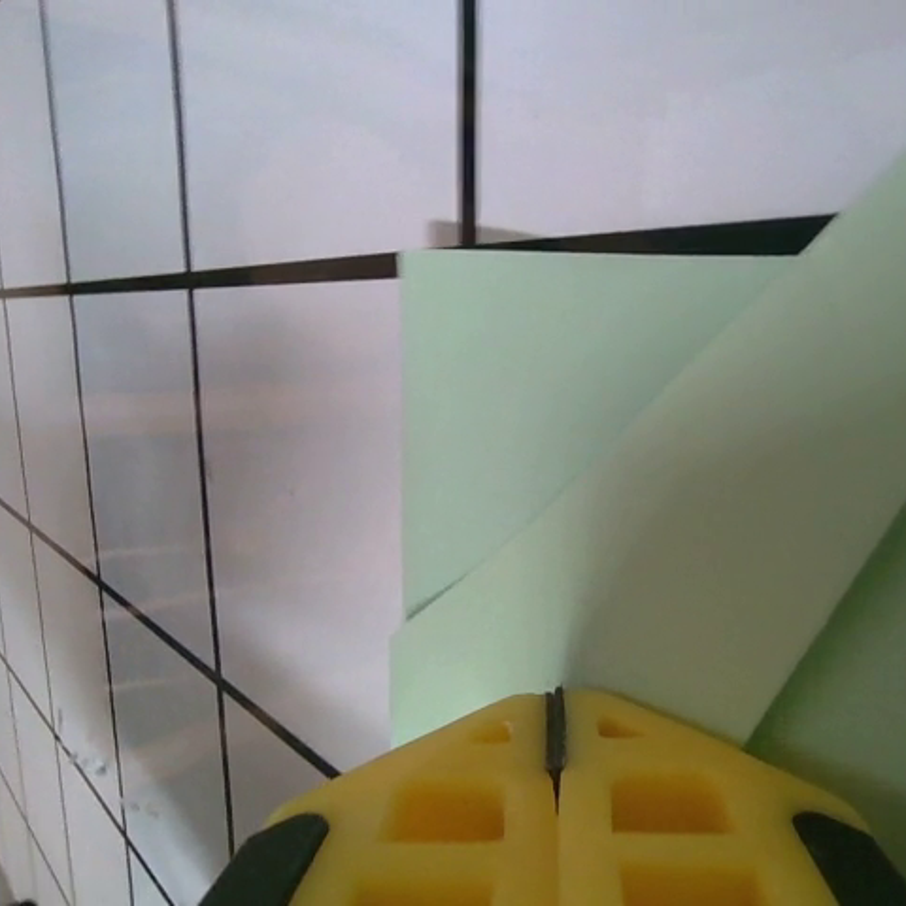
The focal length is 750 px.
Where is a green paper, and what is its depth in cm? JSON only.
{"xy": [689, 565], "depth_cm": 8.2}
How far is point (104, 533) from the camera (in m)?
0.25
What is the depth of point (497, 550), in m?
0.11
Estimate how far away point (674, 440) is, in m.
0.08
